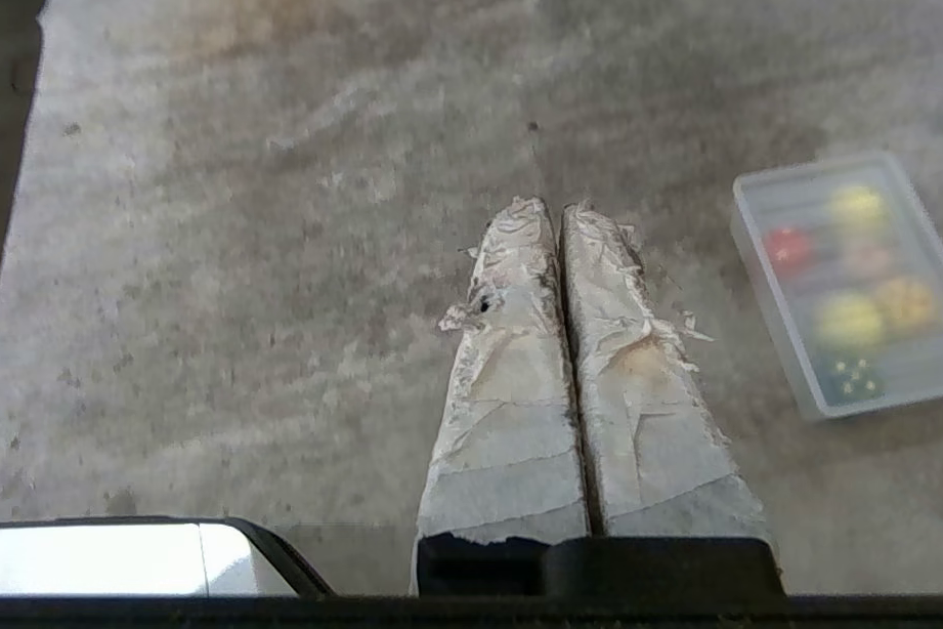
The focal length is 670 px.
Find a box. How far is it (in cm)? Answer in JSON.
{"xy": [767, 301], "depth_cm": 70.8}
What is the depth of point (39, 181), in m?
0.916
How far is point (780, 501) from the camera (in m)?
0.646
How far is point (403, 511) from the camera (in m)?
0.673
